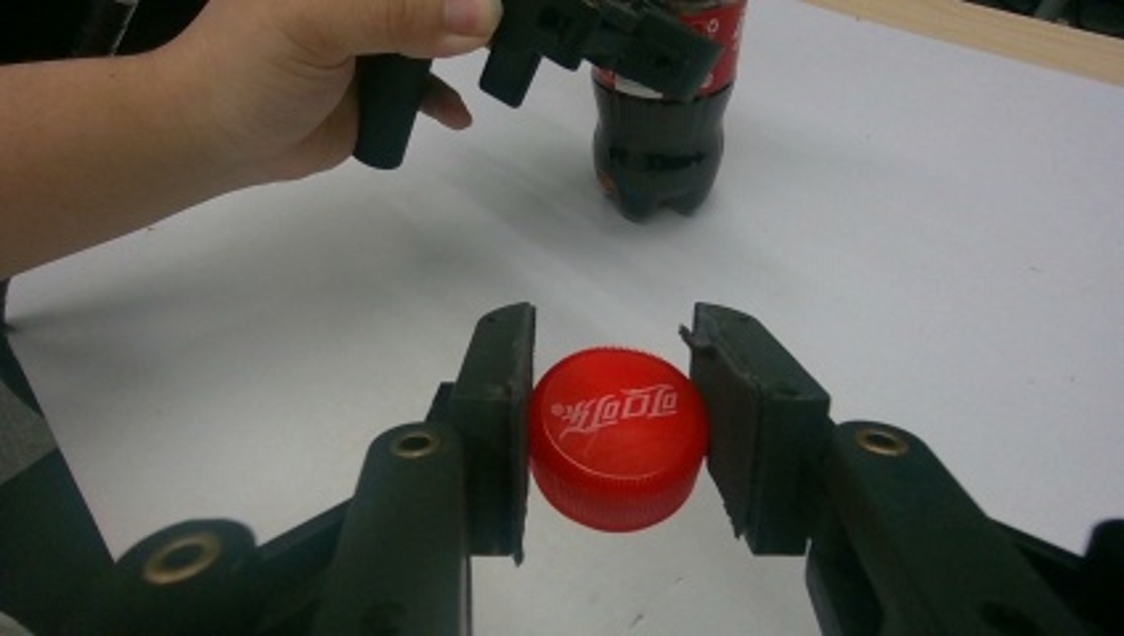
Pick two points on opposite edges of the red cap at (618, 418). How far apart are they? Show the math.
Physical size ≈ 3.0 cm
Opposite edges: (618, 348), (618, 531)
Size in the image = 531 - 348 = 183 px
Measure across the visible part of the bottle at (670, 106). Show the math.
Physical size ≈ 5.6 cm
Opposite edges: (593, 94), (722, 115)
Size in the image = sqrt((722 - 593)^2 + (115 - 94)^2) = 131 px
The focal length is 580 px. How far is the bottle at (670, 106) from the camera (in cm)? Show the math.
Distance from the camera = focal length * physical size / size in the image = 580 * 5.6 / 131 = 24.8 cm
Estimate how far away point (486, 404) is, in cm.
7.4
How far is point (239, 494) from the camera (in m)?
0.225
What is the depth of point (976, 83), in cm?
32.6
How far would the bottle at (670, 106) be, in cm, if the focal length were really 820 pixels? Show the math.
Distance from the camera = focal length * physical size / size in the image = 820 * 5.6 / 131 = 35.1 cm
